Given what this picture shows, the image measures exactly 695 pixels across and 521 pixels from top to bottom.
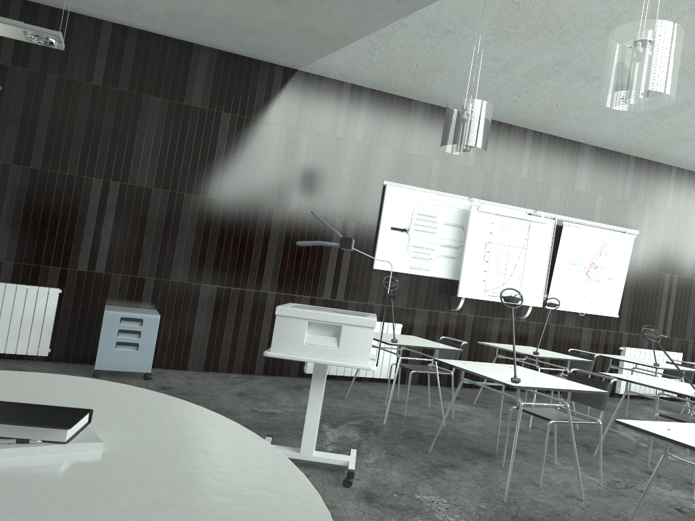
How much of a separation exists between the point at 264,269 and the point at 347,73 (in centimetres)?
229

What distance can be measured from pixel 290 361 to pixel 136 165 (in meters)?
2.53

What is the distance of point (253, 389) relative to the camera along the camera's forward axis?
5581 mm

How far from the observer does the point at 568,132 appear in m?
7.54

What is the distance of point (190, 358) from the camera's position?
6044mm

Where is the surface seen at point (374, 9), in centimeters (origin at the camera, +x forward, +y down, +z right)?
(390, -163, 18)

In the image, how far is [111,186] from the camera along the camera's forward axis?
18.8 feet

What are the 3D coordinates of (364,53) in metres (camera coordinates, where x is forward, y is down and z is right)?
(6.16, -2.11, 0.17)

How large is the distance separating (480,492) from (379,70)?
448cm

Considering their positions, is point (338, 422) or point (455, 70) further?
point (455, 70)

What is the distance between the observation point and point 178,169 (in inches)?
235

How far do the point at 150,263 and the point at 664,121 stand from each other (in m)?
6.14

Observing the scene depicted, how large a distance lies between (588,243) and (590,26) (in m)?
2.88

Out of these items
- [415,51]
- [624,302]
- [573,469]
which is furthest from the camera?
[624,302]

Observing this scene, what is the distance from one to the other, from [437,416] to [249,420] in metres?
1.85

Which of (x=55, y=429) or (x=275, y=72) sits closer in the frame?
(x=55, y=429)

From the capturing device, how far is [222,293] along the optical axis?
20.1 ft

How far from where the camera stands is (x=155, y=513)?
90 cm

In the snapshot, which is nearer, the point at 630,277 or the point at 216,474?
the point at 216,474

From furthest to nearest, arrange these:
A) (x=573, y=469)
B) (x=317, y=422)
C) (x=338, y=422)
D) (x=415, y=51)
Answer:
1. (x=415, y=51)
2. (x=338, y=422)
3. (x=573, y=469)
4. (x=317, y=422)

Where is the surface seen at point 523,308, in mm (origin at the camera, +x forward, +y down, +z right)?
(7480, 595, 2189)

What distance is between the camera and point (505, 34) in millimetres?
5833

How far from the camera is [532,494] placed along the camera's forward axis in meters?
3.59
